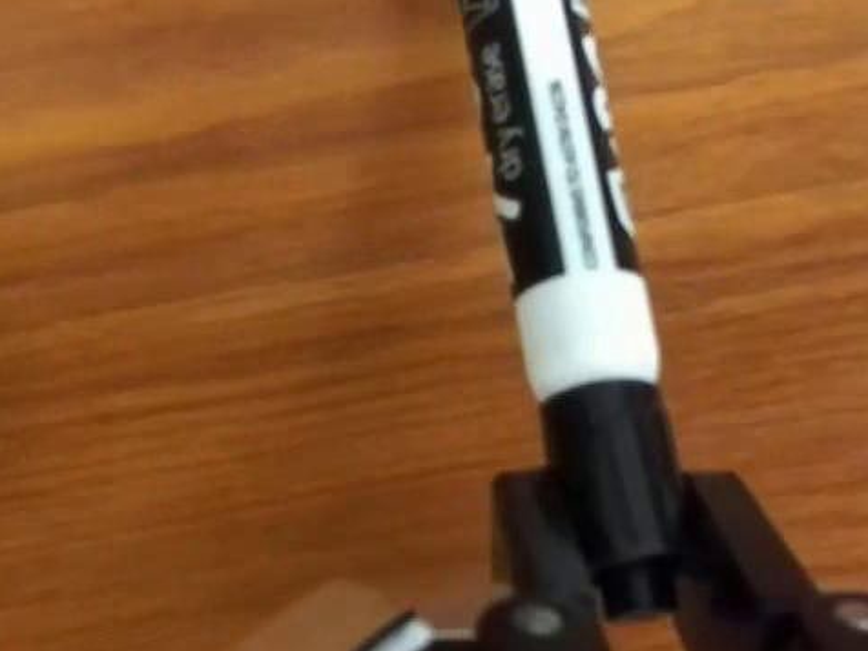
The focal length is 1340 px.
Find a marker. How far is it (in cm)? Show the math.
Position in the image: (578, 292)
Edge pixels: (495, 206), (622, 181)
Span in pixels = √((622 - 495)² + (206 - 181)²) = 129 px
True span ≈ 1.7 cm
Depth = focal length × true span / span in pixels = 1340 × 1.7 / 129 = 17.7 cm
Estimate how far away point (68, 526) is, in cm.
23.3
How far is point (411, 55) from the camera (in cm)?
21.5
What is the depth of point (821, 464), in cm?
25.0
